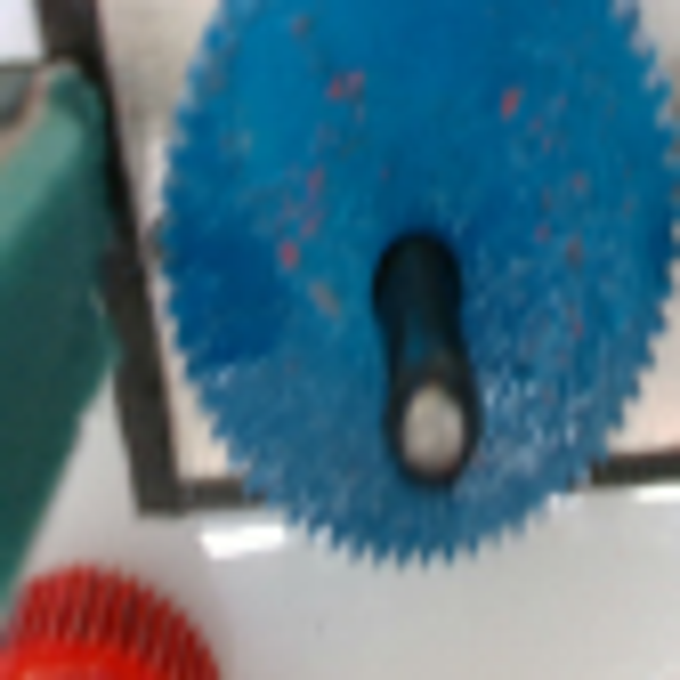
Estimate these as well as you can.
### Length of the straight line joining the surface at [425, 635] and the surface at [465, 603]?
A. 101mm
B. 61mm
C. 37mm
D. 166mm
C. 37mm

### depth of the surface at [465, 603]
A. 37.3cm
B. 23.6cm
A. 37.3cm

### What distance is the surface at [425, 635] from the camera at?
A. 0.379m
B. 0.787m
A. 0.379m

